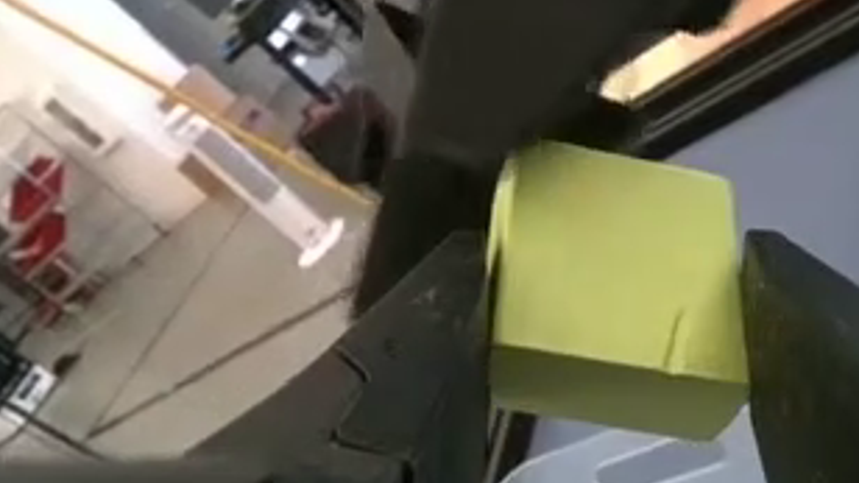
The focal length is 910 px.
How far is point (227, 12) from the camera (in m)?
4.21
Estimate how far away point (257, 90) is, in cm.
425.3
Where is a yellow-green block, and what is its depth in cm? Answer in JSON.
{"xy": [617, 294], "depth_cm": 10.0}
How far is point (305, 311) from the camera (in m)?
3.60
